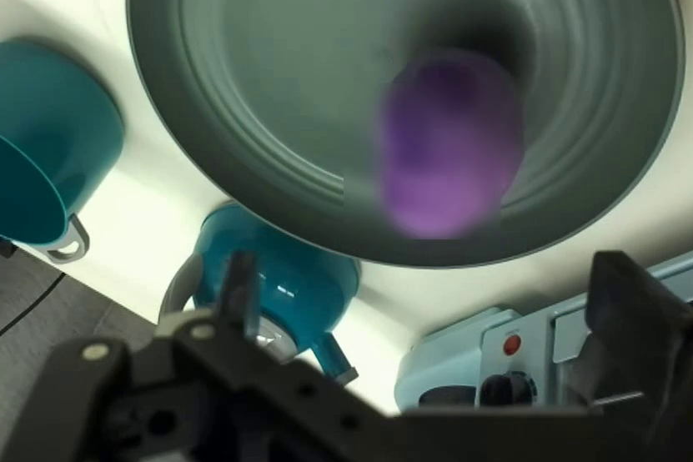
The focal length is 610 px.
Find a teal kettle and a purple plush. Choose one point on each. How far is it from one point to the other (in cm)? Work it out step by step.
Teal kettle: pixel (309, 277), depth ≈ 41.8 cm
Purple plush: pixel (450, 127), depth ≈ 24.7 cm
Gap in the image plane ≈ 10.1 cm
Depth gap = 41.8 − 24.7 = 17.1 cm
Total distance = √(gap in the image plane² + depth gap²) = √(10.1² + 17.1²) = 19.9 cm
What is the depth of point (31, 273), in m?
0.994
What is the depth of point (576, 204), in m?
0.307
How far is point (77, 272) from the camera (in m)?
0.618
